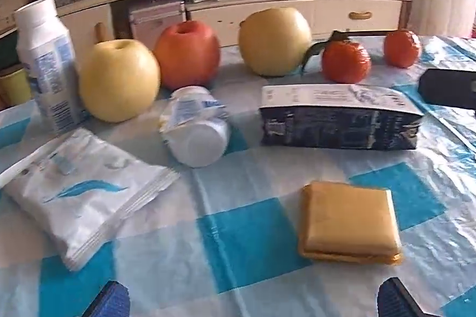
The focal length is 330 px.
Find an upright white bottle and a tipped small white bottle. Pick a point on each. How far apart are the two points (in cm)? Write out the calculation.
Upright white bottle: pixel (47, 64), depth ≈ 24.1 cm
Tipped small white bottle: pixel (196, 134), depth ≈ 22.9 cm
Difference in the image plane ≈ 16.6 cm
Depth difference = 24.1 − 22.9 = 1.2 cm
Total distance = √(difference in the image plane² + depth difference²) = √(16.6² + 1.2²) = 16.6 cm
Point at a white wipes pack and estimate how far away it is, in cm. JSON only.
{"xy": [87, 191], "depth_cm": 19.9}
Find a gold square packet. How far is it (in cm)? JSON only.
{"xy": [348, 223], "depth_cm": 18.9}
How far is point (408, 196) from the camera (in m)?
0.220
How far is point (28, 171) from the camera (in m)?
0.222
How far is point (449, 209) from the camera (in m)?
0.209
